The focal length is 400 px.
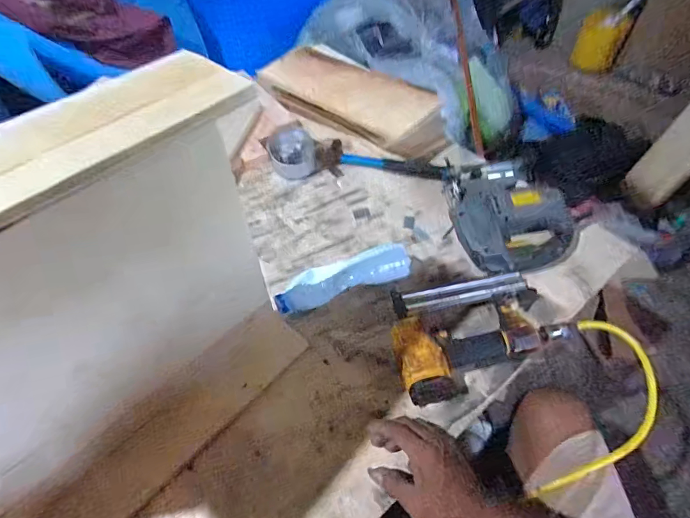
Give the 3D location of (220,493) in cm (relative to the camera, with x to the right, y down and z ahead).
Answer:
(-14.9, 28.1, 47.9)

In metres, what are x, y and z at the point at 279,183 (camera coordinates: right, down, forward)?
(-0.139, -0.159, 0.846)

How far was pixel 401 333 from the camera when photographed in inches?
21.56

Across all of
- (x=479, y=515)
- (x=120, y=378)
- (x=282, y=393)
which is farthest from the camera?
(x=282, y=393)

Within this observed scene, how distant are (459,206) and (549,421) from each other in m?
0.364

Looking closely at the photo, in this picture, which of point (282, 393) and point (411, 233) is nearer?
point (282, 393)

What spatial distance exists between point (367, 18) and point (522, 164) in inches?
33.24

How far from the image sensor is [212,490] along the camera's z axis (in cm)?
48.1

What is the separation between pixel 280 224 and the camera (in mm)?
766

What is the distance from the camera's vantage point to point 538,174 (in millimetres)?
1642

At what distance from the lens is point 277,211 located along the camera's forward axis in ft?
2.589

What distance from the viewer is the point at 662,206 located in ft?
4.874

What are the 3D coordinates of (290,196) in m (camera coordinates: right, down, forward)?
(-0.113, -0.130, 0.824)

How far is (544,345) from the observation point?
1.914ft

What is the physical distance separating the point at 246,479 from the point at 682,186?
65.01 inches

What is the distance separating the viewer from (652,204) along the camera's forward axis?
4.970 feet

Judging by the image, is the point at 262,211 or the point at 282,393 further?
the point at 262,211

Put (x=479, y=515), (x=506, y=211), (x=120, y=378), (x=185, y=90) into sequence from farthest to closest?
(x=506, y=211), (x=120, y=378), (x=479, y=515), (x=185, y=90)

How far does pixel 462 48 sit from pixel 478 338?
1.388 meters

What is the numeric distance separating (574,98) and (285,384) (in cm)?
205.4

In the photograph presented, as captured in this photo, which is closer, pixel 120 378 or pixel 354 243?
pixel 120 378

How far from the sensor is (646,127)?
65.25 inches

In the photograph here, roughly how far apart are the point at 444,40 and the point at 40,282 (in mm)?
1701
